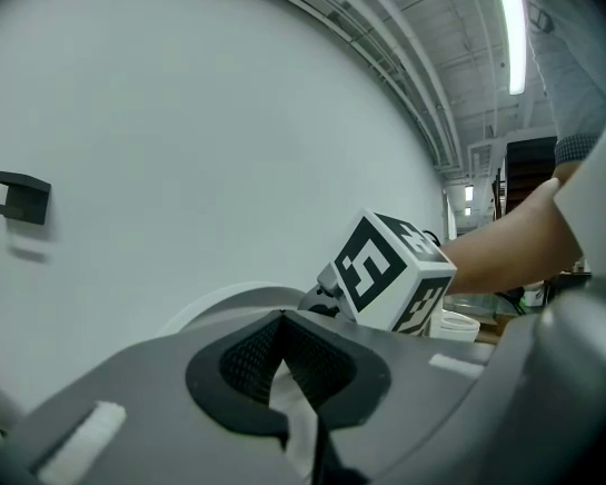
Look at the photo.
Prompt: For my depth test, please say which of the spot at pixel (198, 238) and the spot at pixel (325, 302) is the farther object. Format: JSON
Response: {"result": "spot at pixel (198, 238)"}

Prompt: Does the spot at pixel (305, 266) sit beyond the 30cm mark from the camera? Format: JSON
Response: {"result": true}

Prompt: Is the spot at pixel (349, 152) at a shallower depth than the spot at pixel (424, 283)? Format: JSON
Response: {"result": false}

Prompt: what is distance of the spot at pixel (244, 104) to the camera
(Unit: cm) Format: JSON
Response: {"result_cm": 40.5}

Prompt: Guess how far the spot at pixel (244, 162) is from the lens. (Unit: cm) Format: JSON
Response: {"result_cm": 42.3}

